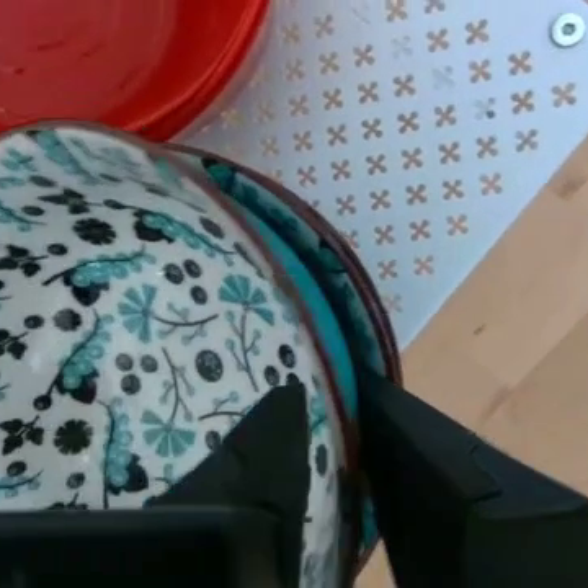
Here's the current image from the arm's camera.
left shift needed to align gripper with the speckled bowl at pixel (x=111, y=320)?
Yep
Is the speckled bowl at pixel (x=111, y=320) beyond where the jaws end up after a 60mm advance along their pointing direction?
Nope
